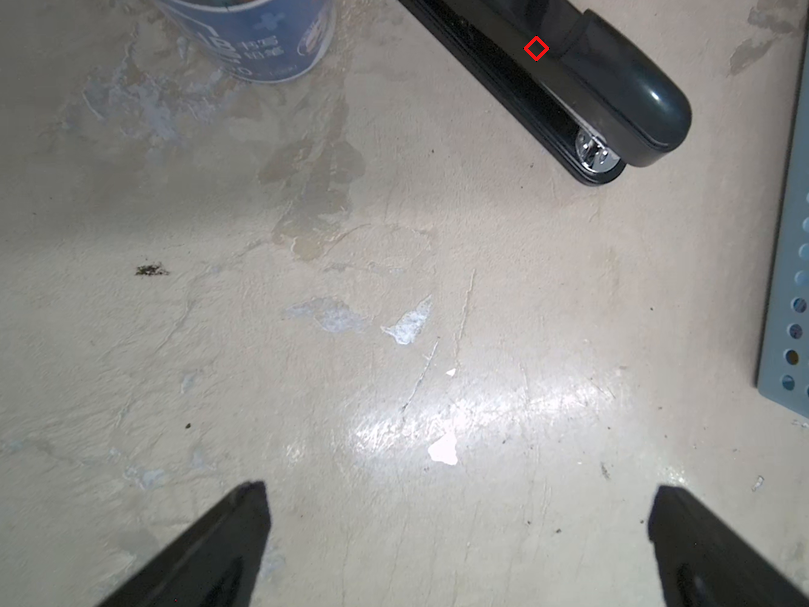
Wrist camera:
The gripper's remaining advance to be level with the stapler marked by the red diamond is 0.127 m.
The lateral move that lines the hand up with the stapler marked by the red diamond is 0.029 m to the right.
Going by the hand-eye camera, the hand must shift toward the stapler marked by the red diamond up.
